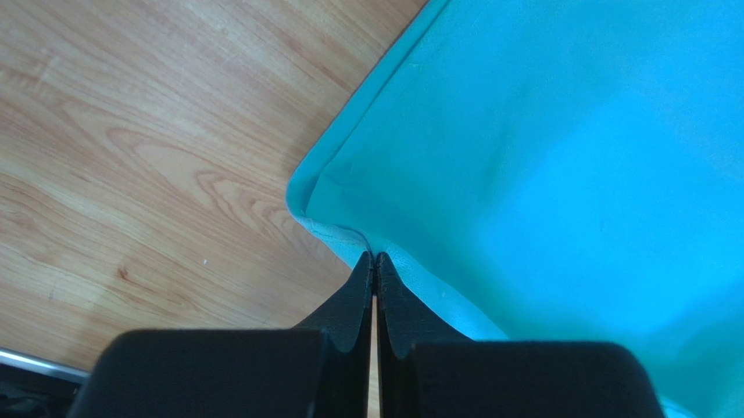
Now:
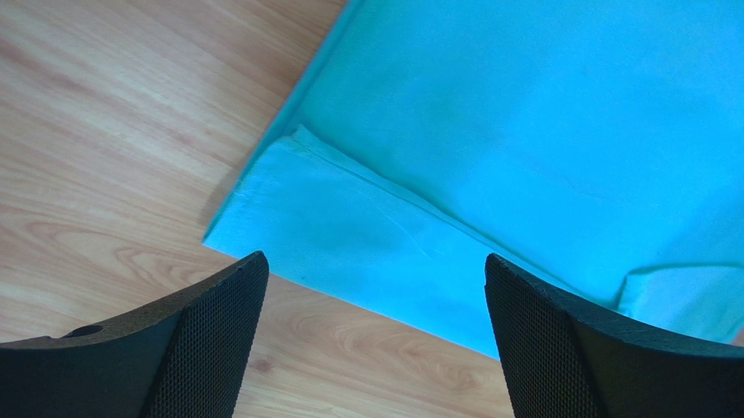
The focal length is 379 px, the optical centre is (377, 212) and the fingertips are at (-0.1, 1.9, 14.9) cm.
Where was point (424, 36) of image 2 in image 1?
out of view
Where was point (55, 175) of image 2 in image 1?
[143, 72]
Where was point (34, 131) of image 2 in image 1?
[126, 12]
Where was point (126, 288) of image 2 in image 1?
[203, 219]
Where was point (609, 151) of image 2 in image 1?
out of view
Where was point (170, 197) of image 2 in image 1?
[265, 115]
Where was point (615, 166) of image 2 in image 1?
out of view
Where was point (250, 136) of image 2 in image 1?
[370, 51]
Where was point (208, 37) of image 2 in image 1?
out of view
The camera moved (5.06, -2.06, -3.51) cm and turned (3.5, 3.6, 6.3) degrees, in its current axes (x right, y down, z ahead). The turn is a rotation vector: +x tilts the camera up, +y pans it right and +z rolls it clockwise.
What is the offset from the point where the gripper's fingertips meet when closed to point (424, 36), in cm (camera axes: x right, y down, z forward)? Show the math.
In image 1: out of view, so can't triangulate
Depth by eye: about 22.0 cm
Right of the camera = (x - centre x) * depth / focal length = (424 - 377) * 22.0 / 379 = 2.7 cm
Down from the camera = (y - centre y) * depth / focal length = (36 - 212) * 22.0 / 379 = -10.2 cm
From the fingertips = (right, down, depth) - fingertips = (2.7, -10.2, 22.0) - (-0.1, 1.9, 14.9) = (2.8, -12.1, 7.1) cm
Between the fingers? no
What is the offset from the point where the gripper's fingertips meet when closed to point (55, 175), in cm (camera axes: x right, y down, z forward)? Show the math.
In image 1: (143, 72)
Lens distortion: small
Without the rotation = (143, 72) rotated by (-3.5, -3.6, -6.3) degrees = (100, 121)
Disparity in y = 121 - 175 = -54 px
Pixels from centre = 121 - 212 = -91 px
Depth = (focal length * move down - pixels from centre * move ahead) / disparity = (379 * (-2.06) - (-91) * (-3.51)) / (-54) = (-780.74 - 319.41) / (-54) = -1100.15 / (-54) = 20.4 cm
Right of the camera: about -17.6 cm
Down from the camera: about -2.0 cm
From the fingertips = (right, down, depth) - fingertips = (-17.6, -2.0, 20.4) - (-0.1, 1.9, 14.9) = (-17.5, -3.9, 5.5) cm
Between the fingers? no
